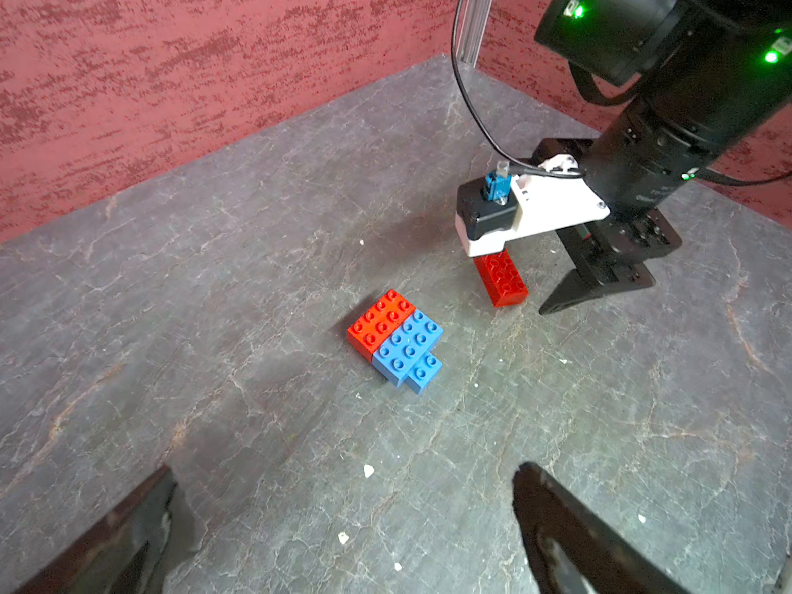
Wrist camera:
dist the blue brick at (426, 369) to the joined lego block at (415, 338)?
Around 3.0 centimetres.

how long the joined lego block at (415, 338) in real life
Around 6.6 centimetres.

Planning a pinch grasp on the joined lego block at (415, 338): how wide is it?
Around 3.2 centimetres.

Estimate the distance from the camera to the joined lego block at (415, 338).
Around 30.7 centimetres.

